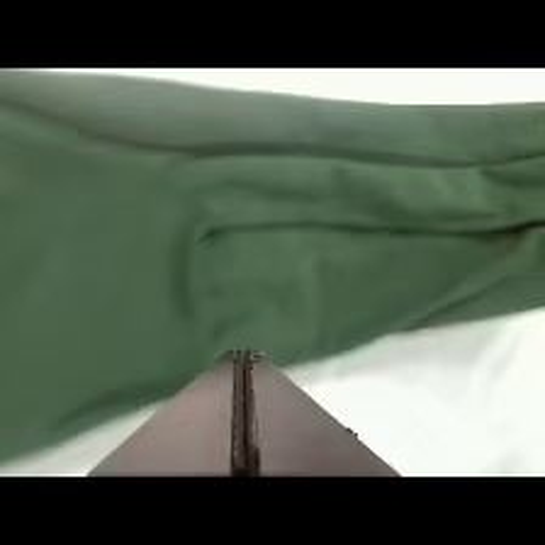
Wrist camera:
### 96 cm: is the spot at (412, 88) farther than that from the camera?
no

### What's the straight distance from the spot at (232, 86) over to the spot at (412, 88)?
17.0 cm

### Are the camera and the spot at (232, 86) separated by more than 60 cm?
no

